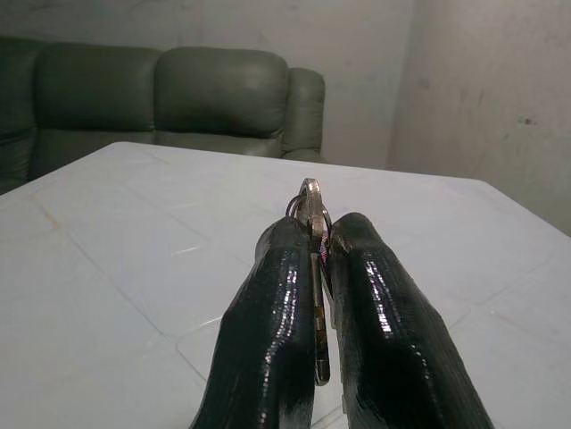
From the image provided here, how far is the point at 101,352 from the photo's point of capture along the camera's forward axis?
24.0 centimetres

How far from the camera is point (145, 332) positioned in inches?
10.28

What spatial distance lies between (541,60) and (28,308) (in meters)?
0.97

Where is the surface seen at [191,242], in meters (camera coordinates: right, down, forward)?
(-0.100, 0.034, 0.389)

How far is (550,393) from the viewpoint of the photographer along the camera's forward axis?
23.8cm

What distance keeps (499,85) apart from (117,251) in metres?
0.92

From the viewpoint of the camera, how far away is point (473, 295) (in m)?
0.34

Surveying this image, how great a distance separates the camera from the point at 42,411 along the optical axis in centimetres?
19.9

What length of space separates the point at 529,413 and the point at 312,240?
22.6 centimetres

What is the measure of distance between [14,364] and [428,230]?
0.44 metres

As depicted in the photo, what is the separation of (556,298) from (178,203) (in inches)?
17.14

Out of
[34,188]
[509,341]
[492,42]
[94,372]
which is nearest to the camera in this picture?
[94,372]

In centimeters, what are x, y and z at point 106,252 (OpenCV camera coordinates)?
(-17.4, 4.1, 35.5)

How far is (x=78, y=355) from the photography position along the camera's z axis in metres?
0.24

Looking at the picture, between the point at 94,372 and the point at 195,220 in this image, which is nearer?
the point at 94,372

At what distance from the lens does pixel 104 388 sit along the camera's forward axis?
0.21 m

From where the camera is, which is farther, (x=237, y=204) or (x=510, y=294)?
(x=237, y=204)

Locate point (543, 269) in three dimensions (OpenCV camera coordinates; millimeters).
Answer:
(285, 64, 399)

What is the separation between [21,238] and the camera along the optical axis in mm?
365

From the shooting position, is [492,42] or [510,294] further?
[492,42]

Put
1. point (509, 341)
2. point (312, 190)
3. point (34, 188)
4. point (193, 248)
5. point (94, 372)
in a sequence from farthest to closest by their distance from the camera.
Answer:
1. point (34, 188)
2. point (193, 248)
3. point (509, 341)
4. point (94, 372)
5. point (312, 190)

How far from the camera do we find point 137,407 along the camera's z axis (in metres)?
0.20

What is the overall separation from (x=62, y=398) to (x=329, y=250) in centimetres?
20.8
